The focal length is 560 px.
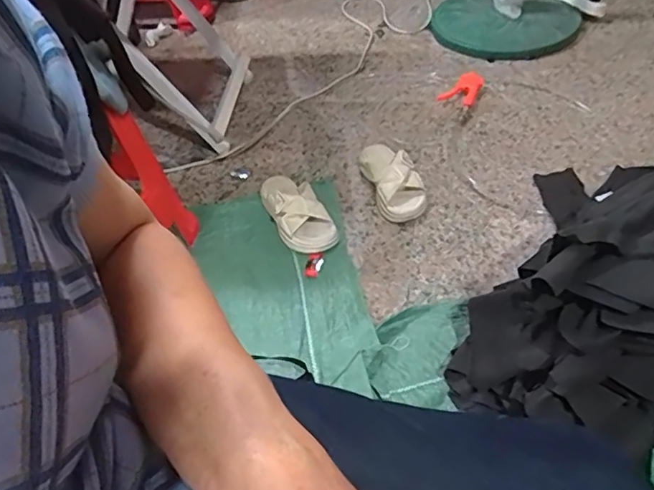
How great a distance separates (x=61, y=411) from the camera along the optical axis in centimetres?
20.6

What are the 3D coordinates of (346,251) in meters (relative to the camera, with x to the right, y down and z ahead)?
(0.037, 0.013, 1.058)

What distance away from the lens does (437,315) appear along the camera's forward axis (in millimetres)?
951

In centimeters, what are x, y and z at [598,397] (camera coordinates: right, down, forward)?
(34.9, 19.8, 71.3)

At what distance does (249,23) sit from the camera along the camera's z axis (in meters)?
1.756

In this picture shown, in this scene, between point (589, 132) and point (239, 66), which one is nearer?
point (589, 132)

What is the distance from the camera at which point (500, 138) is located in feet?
4.180

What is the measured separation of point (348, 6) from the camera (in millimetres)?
1771

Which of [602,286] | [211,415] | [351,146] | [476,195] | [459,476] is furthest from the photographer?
[351,146]

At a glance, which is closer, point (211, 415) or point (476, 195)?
point (211, 415)

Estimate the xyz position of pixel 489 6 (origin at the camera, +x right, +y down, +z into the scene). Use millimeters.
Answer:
(443, -649, 1560)

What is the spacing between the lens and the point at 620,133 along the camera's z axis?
1249 mm

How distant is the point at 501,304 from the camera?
82.0 centimetres

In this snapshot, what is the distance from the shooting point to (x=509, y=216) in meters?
1.105

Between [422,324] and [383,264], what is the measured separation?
153mm

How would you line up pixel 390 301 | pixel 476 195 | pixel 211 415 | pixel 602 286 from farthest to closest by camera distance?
pixel 476 195
pixel 390 301
pixel 602 286
pixel 211 415

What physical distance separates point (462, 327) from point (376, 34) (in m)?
1.035

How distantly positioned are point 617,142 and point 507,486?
3.631 feet

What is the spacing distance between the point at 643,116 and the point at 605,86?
0.151m

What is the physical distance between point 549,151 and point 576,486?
1.006 m

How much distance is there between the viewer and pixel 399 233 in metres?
1.106

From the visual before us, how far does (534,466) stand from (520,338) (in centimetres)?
44.8

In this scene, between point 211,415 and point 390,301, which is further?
point 390,301
